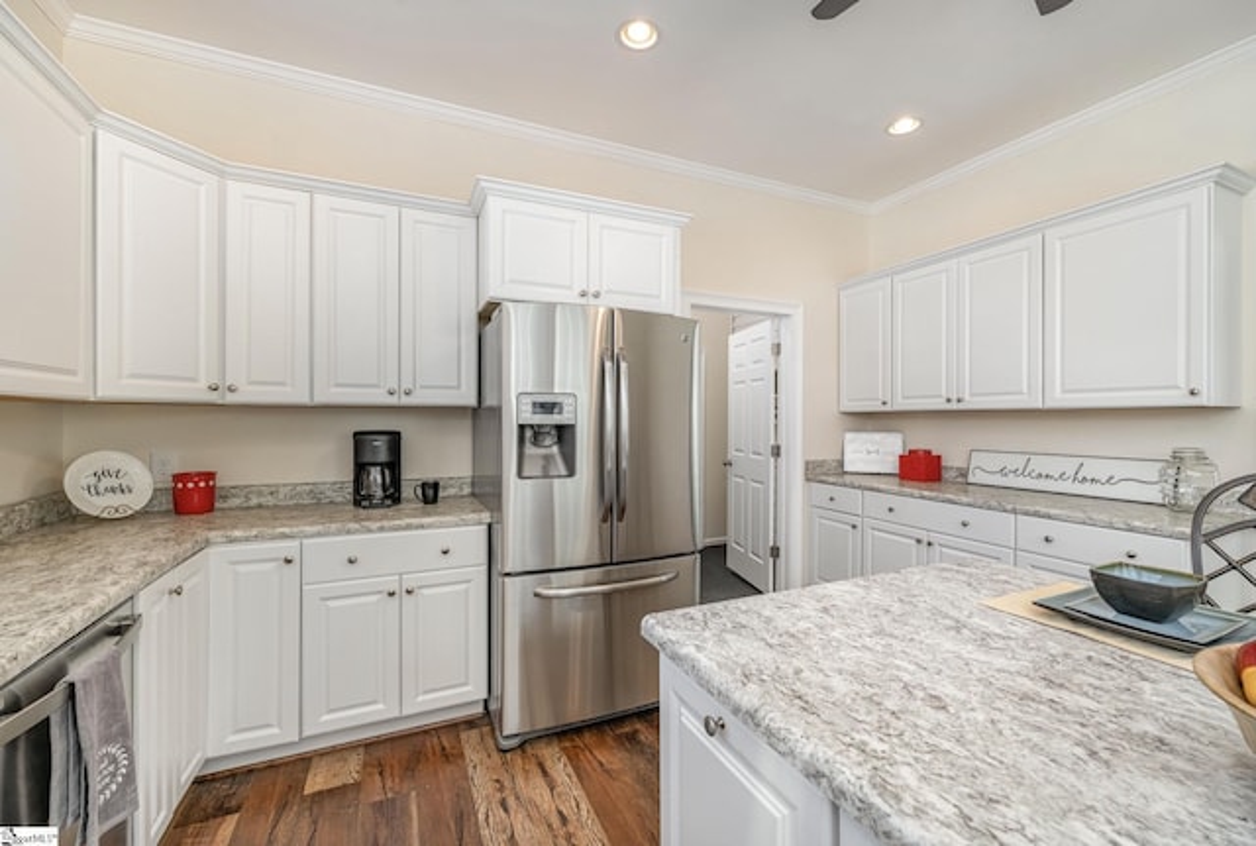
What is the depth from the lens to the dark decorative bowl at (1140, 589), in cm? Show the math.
Edges: (1089, 573), (1203, 592)
Physical size across the line of sight ≈ 21.2 cm
Size in pixels = √((1203 - 1089)² + (592 - 573)²) = 116 px
Focal length ≈ 520 px
Depth = focal length × physical size / size in pixels = 520 × 21.2 / 116 = 95.0 cm
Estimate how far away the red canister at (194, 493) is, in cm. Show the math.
Edges: (171, 493), (216, 493)
Physical size across the line of sight ≈ 19.0 cm
Size in pixels = 216 - 171 = 45 px
Depth = focal length × physical size / size in pixels = 520 × 19.0 / 45 = 219.6 cm
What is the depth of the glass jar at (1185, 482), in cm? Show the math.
Edges: (1189, 447), (1189, 510)
Physical size across the line of sight ≈ 27.7 cm
Size in pixels = 510 - 447 = 63 px
Depth = focal length × physical size / size in pixels = 520 × 27.7 / 63 = 228.6 cm
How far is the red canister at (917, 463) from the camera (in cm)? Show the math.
Edges: (898, 466), (942, 466)
Physical size across the line of sight ≈ 28.0 cm
Size in pixels = 942 - 898 = 44 px
Depth = focal length × physical size / size in pixels = 520 × 28.0 / 44 = 330.9 cm
